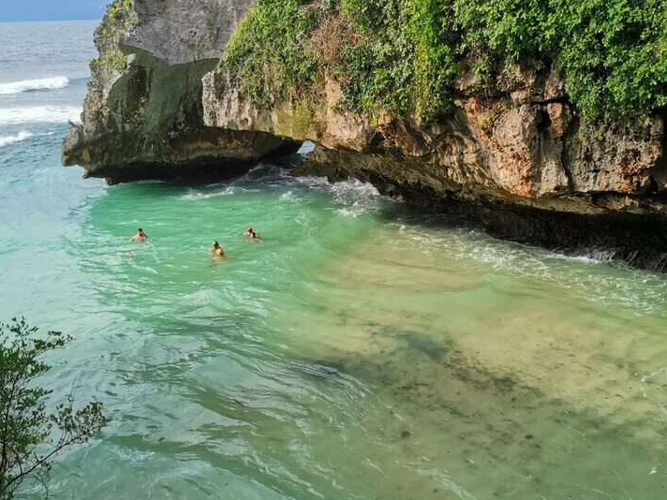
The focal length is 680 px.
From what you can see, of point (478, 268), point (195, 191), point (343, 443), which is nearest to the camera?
point (343, 443)

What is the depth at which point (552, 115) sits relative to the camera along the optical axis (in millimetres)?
12720

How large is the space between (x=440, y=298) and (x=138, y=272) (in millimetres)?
7739

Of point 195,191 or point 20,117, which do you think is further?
point 20,117

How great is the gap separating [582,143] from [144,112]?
16.0 metres

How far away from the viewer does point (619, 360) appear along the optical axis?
421 inches

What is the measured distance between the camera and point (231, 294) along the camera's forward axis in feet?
49.1

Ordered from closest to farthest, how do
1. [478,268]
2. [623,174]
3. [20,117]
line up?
[623,174] < [478,268] < [20,117]

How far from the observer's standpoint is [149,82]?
23.2 meters

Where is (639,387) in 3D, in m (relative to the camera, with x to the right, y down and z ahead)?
(4.58, 2.05, 10.04)

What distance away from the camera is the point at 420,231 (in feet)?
57.4

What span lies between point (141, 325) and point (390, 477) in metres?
6.96

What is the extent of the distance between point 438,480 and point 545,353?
11.4ft

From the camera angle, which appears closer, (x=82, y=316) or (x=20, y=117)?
(x=82, y=316)

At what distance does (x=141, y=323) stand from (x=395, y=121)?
7105 millimetres

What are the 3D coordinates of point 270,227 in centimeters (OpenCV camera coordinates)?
(-174, -64, 1917)

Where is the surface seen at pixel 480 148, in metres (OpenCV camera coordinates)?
(3.20, -2.22, 14.47)

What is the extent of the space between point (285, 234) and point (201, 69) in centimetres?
828

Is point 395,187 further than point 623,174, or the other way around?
point 395,187

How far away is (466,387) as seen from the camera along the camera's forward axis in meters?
10.6

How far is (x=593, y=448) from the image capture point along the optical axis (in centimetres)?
897

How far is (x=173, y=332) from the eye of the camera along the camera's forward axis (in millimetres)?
13505

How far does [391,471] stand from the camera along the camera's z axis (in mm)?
9033
